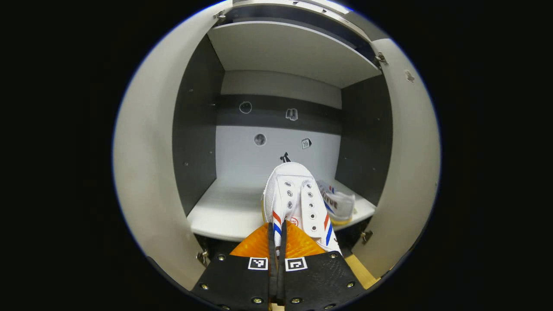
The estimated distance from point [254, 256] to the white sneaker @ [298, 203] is 9.7 centimeters.
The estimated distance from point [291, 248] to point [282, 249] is 0.8 centimeters.
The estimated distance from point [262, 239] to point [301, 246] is 3.3 centimeters.
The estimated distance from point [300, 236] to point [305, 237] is 0.5 centimeters.
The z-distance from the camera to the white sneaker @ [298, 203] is 15.7 centimeters.
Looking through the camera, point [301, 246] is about 8.4 centimeters away.
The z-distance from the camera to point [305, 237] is 9.7 centimeters.
